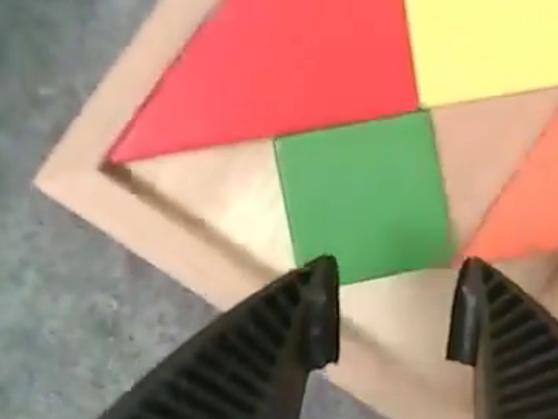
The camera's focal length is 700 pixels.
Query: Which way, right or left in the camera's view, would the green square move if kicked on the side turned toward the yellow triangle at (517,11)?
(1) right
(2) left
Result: 2
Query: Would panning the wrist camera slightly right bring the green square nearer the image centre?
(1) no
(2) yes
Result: 2
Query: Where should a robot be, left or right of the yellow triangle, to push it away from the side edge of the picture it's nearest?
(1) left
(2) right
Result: 2
